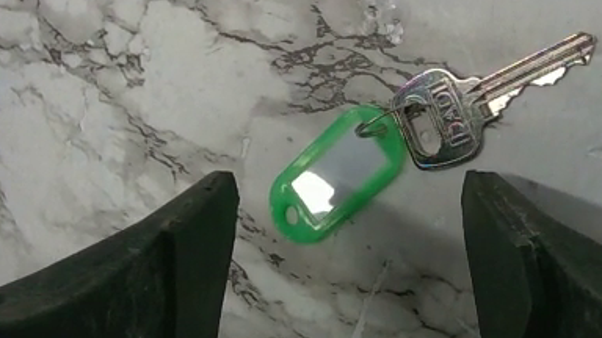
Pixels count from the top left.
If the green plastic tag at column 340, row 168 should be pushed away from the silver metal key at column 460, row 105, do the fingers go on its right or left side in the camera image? Right.
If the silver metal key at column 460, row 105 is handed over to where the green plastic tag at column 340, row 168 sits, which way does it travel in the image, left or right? Left.
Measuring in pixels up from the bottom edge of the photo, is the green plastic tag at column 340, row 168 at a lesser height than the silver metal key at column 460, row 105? Yes.
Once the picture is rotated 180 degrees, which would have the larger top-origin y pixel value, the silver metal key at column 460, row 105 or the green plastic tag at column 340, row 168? The silver metal key.
